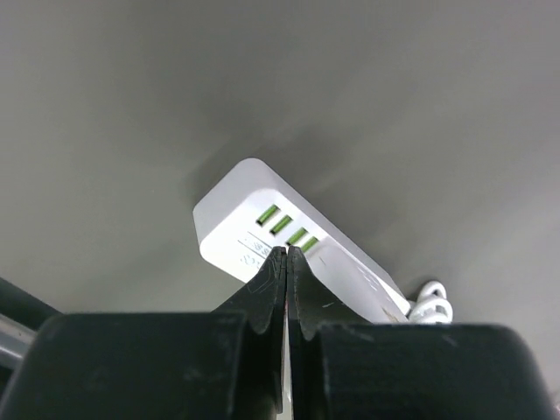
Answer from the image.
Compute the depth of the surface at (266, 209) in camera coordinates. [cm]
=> About 15.4 cm.
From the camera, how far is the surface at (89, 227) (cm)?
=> About 16.7 cm.
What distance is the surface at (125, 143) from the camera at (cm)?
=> About 15.0 cm.
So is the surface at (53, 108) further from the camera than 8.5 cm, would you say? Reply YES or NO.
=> YES.
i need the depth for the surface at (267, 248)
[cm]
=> About 16.4 cm.
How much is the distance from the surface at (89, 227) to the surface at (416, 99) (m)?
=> About 0.179 m.
